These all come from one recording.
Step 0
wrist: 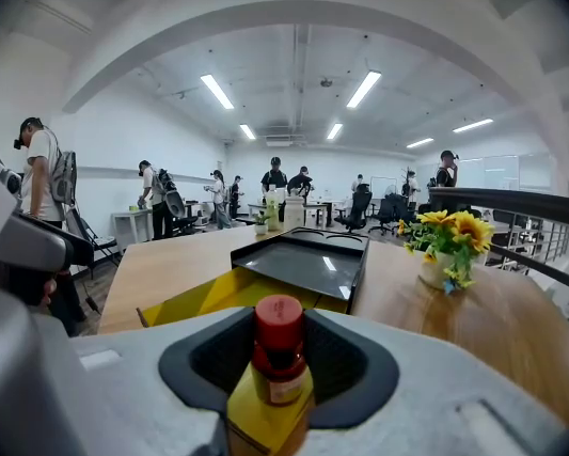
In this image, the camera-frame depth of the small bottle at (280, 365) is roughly 0.3 feet.
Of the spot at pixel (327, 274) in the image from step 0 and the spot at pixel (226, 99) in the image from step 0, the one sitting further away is the spot at pixel (226, 99) in the image from step 0.
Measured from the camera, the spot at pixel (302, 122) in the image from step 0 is 15.4 feet away.
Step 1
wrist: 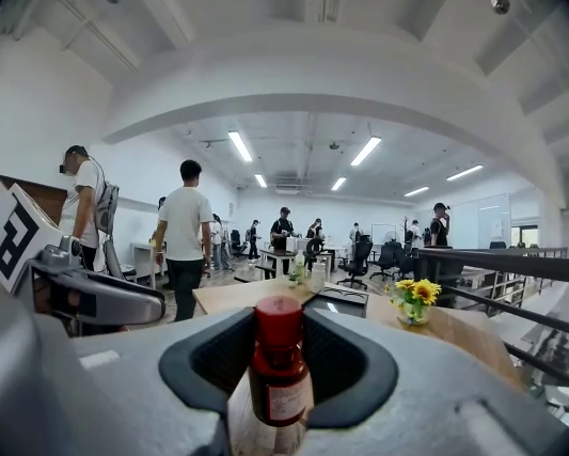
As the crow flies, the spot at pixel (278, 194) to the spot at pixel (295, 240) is 11.3 feet.
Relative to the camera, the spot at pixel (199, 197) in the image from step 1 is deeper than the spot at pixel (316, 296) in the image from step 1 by 2.5 feet.
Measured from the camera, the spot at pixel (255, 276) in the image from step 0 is 1.0 feet away.
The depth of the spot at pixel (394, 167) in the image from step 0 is 16.2 feet.
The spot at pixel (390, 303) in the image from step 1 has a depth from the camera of 2.2 feet.
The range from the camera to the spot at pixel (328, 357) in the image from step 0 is 0.2 feet.
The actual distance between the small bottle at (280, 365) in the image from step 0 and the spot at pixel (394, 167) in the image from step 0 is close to 21.8 feet.
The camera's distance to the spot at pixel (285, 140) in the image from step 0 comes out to 17.1 feet.
